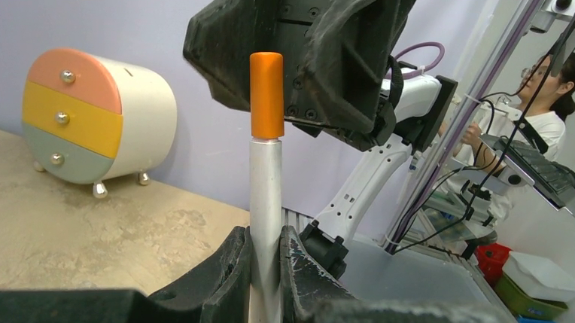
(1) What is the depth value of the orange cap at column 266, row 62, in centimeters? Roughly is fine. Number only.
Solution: 11
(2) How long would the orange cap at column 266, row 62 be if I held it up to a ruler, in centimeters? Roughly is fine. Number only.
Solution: 3
